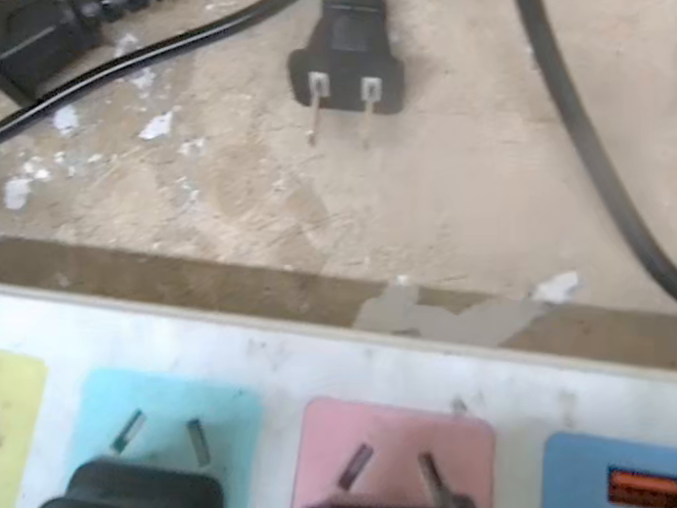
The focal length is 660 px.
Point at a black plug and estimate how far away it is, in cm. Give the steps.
Position in the image: (348, 75)
Opposite edges: (290, 55), (388, 34)
Size in the image = √((388 - 290)² + (55 - 34)²) = 100 px
True size ≈ 2.4 cm
Depth = focal length × true size / size in the image = 660 × 2.4 / 100 = 15.8 cm
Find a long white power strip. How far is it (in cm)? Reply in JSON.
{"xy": [655, 483], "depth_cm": 10.7}
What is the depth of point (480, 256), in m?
0.154
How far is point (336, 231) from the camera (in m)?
0.159
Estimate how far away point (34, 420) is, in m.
0.122
